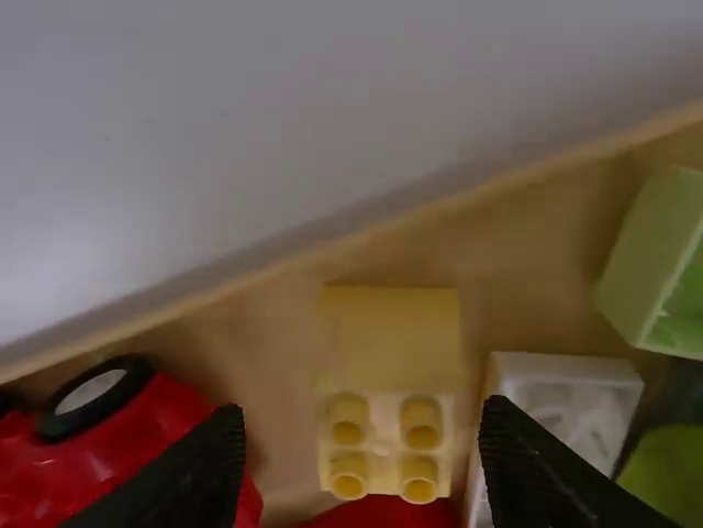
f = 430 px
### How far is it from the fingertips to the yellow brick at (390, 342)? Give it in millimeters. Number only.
19

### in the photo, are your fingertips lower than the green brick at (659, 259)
yes

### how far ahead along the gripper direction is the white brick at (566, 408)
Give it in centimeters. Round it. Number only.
1

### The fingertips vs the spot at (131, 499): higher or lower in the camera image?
higher

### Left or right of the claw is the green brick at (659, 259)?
right

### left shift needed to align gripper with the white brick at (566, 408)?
no

